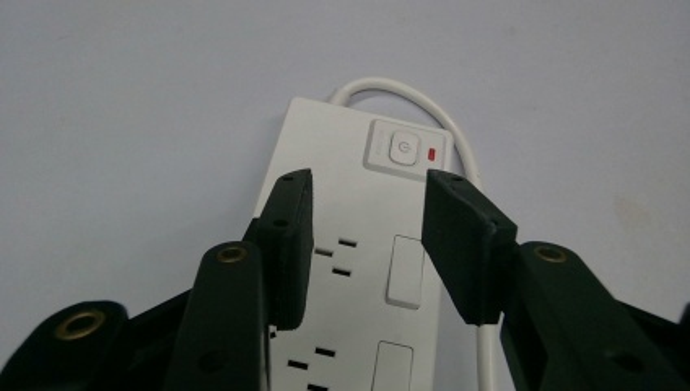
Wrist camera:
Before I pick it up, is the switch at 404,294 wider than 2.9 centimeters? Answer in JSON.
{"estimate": false}
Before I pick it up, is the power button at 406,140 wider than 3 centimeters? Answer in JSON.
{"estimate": false}
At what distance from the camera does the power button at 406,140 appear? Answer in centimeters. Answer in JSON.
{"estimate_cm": 17.2}
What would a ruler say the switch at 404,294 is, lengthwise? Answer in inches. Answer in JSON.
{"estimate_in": 1.1}
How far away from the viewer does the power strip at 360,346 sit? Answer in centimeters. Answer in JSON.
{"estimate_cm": 13.6}
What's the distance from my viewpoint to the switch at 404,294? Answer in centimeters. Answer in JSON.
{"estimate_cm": 14.5}
